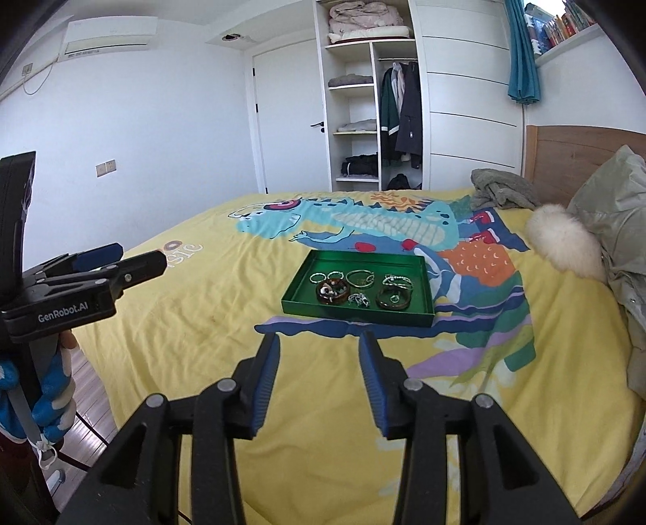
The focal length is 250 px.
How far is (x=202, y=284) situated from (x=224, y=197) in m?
2.039

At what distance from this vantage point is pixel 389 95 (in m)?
1.416

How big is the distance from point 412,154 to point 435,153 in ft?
0.888

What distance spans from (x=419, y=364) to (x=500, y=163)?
1.629 metres

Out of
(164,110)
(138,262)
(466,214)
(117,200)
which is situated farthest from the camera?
(164,110)

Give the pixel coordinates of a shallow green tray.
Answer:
(355, 317)

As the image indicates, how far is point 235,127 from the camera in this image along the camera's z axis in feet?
7.374

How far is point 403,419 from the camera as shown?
0.070m

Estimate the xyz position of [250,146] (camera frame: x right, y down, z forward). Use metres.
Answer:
(-0.800, -1.448, 2.520)

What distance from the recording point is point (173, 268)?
714mm

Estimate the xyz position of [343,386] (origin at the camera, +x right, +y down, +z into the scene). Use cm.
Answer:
(3.7, 17.3, 34.6)

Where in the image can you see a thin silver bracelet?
[360, 278]

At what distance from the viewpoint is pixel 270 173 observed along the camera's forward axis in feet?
8.756

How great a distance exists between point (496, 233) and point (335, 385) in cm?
65.7

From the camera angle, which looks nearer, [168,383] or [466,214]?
[168,383]

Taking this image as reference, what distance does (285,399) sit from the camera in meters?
0.336

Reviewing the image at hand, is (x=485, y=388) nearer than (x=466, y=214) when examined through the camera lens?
Yes

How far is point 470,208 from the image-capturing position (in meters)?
0.843

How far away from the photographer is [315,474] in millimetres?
231
